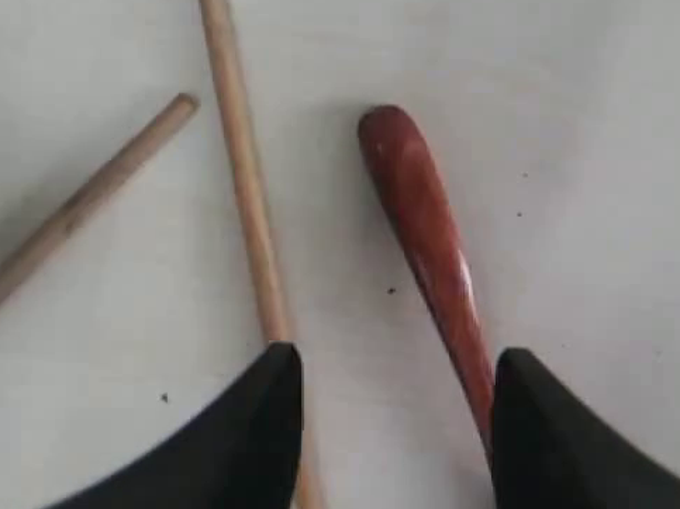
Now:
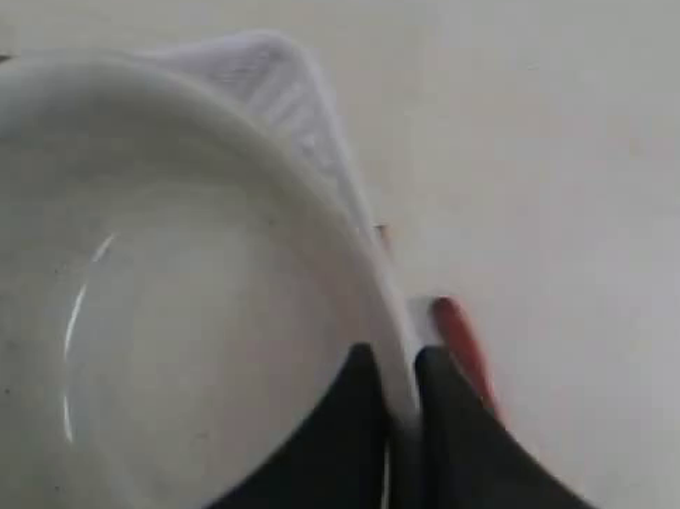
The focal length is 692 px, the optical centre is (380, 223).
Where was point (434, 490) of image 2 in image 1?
on the gripper
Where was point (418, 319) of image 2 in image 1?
[347, 150]
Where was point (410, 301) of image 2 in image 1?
[329, 110]
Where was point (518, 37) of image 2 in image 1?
out of view
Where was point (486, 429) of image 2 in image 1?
on the gripper
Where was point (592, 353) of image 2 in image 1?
out of view
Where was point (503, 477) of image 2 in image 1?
on the gripper
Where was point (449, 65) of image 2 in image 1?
out of view
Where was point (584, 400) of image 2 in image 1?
out of view
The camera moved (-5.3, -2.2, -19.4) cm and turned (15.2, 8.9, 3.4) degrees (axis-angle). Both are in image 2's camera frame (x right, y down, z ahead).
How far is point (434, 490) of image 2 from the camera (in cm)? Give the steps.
Same point in image 1: it moves with the camera, so can't triangulate
Estimated depth ≈ 7.5 cm
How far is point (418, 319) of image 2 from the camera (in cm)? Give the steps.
Same point in image 1: (347, 150)
Lens distortion: small
With the camera's turn undone = (347, 150) rotated by (-15.2, -8.9, -3.4) degrees = (237, 341)
Parallax in x = 237 − 418 = -181 px
Pixels from centre = 237 − 380 = -143 px
Depth = (focal length × move right − pixels from centre × move ahead) / parallax = (692 × (-5.3) − (-143) × (-19.4)) / (-181) = (-3667.6 − 2774.2) / (-181) = -6441.8 / (-181) = 35.6 cm
